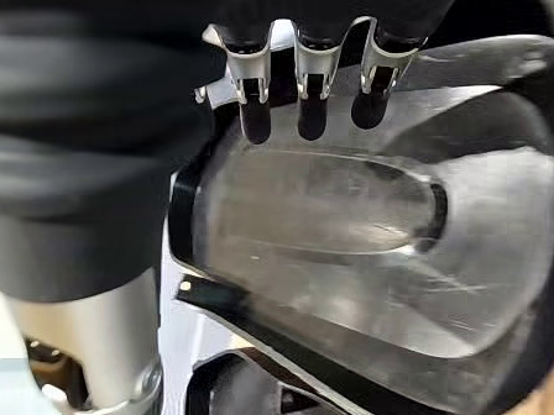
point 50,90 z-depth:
48 mm.
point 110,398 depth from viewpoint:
83 mm.
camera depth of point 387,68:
130 mm.
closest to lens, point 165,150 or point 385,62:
Point 165,150.
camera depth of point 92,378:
79 mm.
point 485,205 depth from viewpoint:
145 mm.
